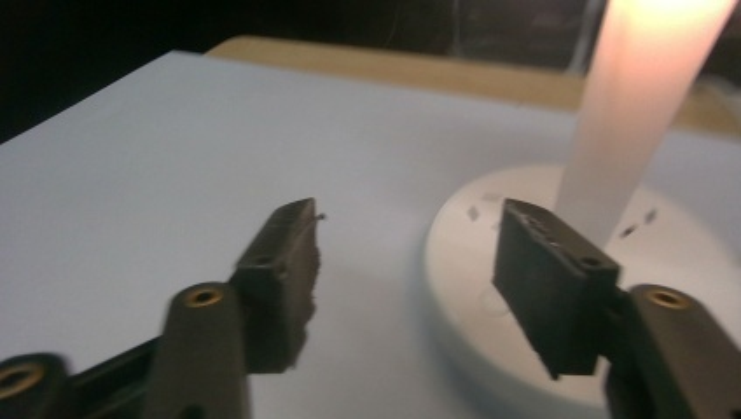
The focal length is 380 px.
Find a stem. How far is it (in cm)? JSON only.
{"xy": [626, 112], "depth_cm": 9.9}
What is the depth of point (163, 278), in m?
0.207
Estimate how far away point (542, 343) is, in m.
0.081
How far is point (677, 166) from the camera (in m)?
0.220
